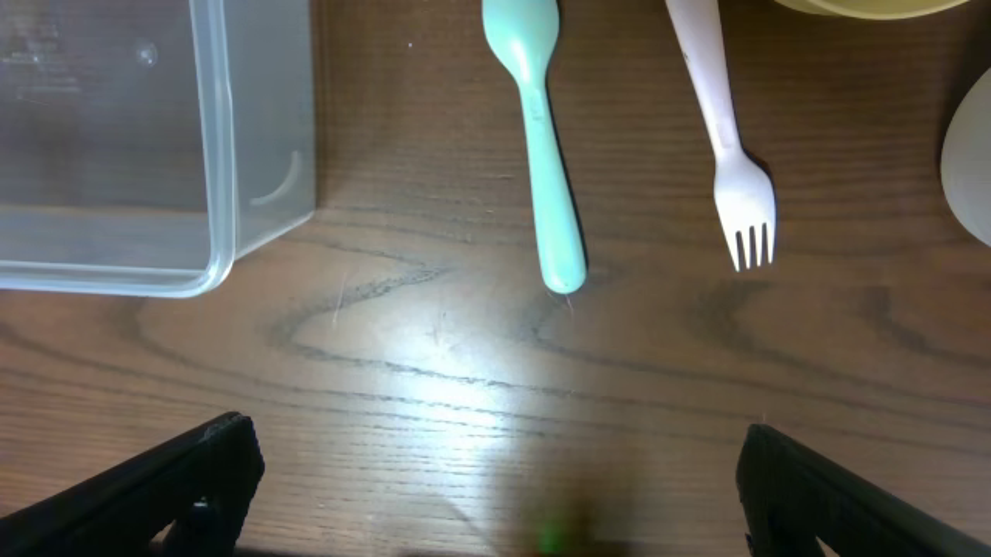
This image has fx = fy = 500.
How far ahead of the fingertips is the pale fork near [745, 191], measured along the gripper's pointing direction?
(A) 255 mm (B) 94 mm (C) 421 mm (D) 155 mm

(D)

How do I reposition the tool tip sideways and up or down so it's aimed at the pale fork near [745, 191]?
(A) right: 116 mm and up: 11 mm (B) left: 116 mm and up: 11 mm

(A)

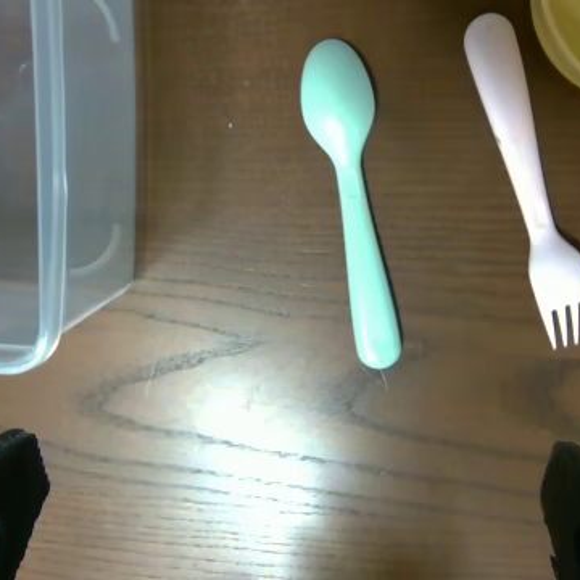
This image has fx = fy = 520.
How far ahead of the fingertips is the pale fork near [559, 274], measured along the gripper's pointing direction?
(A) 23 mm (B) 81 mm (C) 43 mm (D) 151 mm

(D)

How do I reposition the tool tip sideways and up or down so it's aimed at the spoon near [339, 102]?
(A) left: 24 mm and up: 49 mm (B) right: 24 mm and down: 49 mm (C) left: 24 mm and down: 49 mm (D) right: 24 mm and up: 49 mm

(D)

